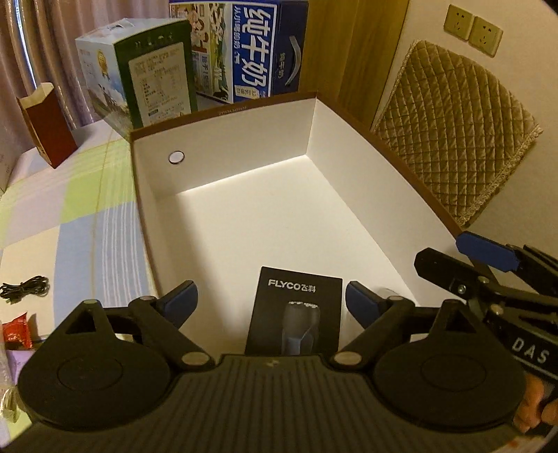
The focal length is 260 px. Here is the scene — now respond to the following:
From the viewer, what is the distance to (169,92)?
1.149ft

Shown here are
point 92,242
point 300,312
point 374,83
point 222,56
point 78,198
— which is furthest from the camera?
point 374,83

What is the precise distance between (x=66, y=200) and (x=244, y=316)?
0.336m

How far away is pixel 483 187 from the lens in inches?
18.29

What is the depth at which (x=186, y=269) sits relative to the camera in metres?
0.275

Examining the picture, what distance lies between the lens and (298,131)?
0.354 metres

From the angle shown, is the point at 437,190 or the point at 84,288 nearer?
the point at 84,288

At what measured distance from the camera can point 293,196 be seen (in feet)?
1.151

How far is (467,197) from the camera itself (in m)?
0.515

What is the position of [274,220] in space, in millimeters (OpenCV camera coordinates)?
(3, -1, 324)

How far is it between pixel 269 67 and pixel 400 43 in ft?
1.798

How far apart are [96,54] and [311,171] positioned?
15.73 inches

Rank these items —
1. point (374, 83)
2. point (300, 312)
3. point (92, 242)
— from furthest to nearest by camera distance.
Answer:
1. point (374, 83)
2. point (92, 242)
3. point (300, 312)

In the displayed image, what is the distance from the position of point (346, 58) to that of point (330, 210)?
0.514 meters

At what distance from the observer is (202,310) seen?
250 millimetres

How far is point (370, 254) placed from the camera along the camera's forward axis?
30.4 cm

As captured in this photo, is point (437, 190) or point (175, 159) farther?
point (437, 190)

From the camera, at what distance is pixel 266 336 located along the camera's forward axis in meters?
0.200

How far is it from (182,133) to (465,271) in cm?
29.1

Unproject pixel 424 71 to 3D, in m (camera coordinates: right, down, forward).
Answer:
(0.402, -0.396, 0.516)

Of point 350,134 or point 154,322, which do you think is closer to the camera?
point 154,322

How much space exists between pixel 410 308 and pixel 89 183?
0.447 meters

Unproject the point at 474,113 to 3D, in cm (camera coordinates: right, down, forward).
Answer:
(48.0, -25.7, 43.9)
